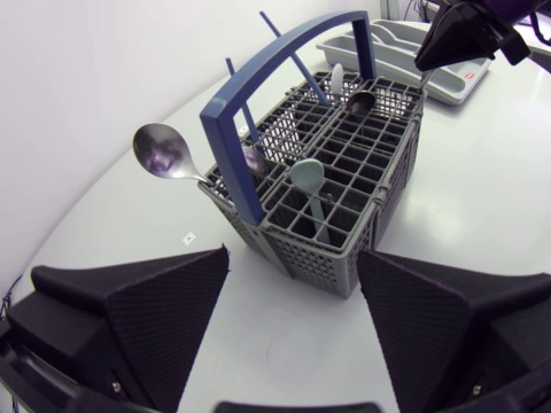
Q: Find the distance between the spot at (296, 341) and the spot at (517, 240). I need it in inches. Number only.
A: 11.3
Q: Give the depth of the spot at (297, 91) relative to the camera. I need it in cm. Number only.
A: 28.2
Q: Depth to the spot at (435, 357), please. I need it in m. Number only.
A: 0.048
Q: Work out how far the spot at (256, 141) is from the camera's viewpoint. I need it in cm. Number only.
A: 24.2
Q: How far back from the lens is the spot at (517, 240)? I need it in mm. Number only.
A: 213
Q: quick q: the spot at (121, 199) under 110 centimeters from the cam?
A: Yes.
